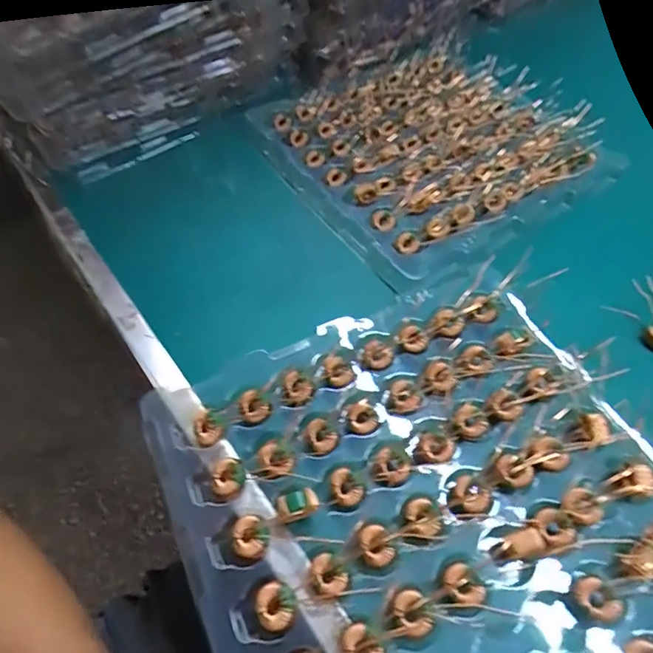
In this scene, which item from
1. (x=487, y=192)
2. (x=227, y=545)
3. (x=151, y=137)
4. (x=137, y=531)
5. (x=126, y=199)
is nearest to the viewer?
(x=227, y=545)

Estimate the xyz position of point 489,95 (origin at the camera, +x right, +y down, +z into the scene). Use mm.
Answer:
(184, -261, 522)

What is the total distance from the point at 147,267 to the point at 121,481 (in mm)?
579

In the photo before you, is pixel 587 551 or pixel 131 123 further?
pixel 131 123

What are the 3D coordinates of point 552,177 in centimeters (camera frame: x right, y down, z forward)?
(22.0, -14.4, 44.8)

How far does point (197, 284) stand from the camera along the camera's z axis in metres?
0.74

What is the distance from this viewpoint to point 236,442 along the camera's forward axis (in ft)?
0.96

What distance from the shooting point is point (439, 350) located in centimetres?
33.7

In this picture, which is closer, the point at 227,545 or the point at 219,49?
the point at 227,545

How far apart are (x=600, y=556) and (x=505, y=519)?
5.3 cm

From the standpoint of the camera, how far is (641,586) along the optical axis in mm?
254

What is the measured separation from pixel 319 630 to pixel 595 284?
1.316ft

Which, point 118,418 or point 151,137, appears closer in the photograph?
point 151,137

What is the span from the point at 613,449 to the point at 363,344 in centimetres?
17.2

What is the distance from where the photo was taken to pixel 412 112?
512mm

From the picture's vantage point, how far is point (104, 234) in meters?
0.58

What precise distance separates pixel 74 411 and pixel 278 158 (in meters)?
0.95

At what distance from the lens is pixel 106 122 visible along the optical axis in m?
0.46

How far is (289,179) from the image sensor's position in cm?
49.8

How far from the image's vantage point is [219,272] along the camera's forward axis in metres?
0.72

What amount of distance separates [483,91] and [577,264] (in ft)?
0.75

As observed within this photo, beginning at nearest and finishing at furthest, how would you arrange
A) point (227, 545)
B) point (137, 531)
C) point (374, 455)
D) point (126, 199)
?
point (227, 545), point (374, 455), point (126, 199), point (137, 531)

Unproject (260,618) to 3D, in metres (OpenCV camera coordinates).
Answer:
(-0.035, 0.153, 0.242)
